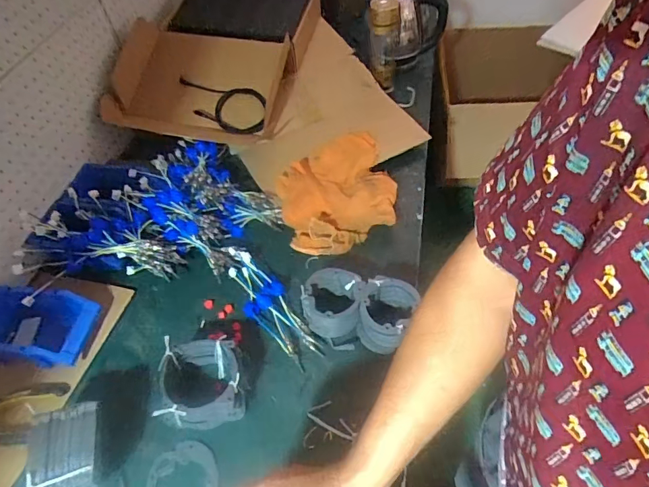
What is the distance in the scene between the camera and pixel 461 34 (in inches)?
68.03

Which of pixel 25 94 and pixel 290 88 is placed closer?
pixel 25 94

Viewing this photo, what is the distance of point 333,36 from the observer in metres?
1.197

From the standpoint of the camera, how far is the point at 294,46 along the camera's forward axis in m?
1.100

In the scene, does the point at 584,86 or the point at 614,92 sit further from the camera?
the point at 584,86

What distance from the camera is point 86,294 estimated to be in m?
0.825

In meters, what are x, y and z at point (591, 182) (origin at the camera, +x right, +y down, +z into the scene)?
(0.143, -0.033, 0.228)

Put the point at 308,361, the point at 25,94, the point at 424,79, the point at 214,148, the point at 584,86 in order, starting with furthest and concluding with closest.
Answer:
1. the point at 424,79
2. the point at 214,148
3. the point at 25,94
4. the point at 308,361
5. the point at 584,86

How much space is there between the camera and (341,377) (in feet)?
2.337

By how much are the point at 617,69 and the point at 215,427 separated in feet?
2.274

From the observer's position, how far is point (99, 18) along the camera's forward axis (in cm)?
96.6

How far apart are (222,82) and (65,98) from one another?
392 mm

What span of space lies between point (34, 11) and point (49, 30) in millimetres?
44

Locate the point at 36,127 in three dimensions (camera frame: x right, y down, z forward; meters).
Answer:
(-0.563, -0.228, 0.868)

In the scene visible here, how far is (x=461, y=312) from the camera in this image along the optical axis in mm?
357

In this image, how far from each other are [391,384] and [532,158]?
23.0 cm

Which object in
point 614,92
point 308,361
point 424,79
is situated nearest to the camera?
point 614,92

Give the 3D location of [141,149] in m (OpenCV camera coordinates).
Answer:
(-0.424, -0.218, 1.020)

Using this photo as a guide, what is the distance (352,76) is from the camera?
115.9cm

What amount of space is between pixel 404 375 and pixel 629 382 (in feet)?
0.683

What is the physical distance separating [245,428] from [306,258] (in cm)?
33.6

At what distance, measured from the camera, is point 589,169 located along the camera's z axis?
0.225 metres

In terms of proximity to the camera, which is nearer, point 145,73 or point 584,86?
point 584,86
